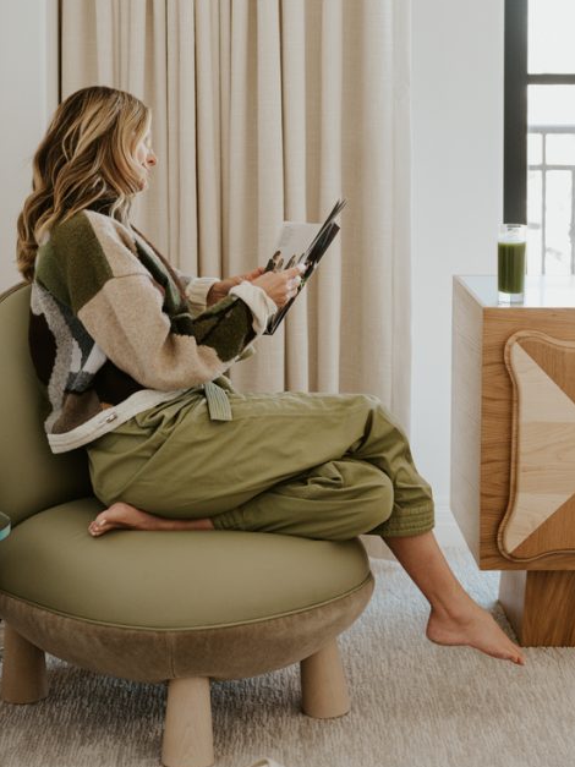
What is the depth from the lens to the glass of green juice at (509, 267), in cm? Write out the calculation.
Edge pixels: (512, 223), (510, 302)
True size across the line of sight ≈ 16.4 cm
Apparent size = √((512 - 510)² + (302 - 223)²) = 79 px
Focal length ≈ 1240 px
Depth = focal length · true size / apparent size = 1240 · 16.4 / 79 = 257.4 cm
